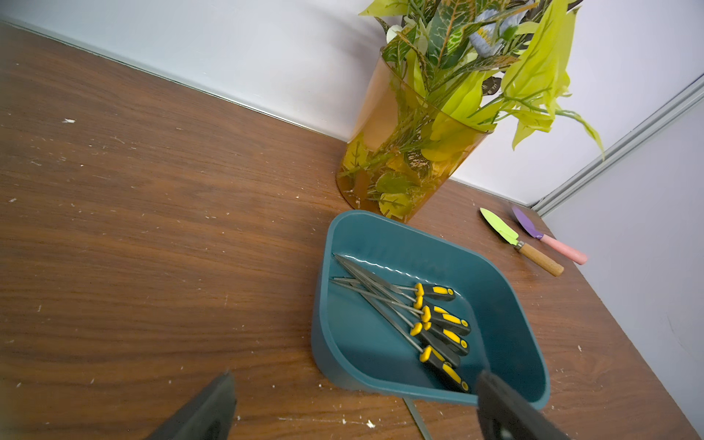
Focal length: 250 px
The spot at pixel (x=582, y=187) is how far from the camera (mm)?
I'd estimate 665mm.

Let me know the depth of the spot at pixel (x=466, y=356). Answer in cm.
29.5cm from the camera.

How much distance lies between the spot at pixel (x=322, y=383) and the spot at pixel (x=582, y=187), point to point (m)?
Somewhere around 0.825m.

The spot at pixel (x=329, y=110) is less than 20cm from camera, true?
No

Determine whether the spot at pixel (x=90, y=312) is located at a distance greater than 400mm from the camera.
No

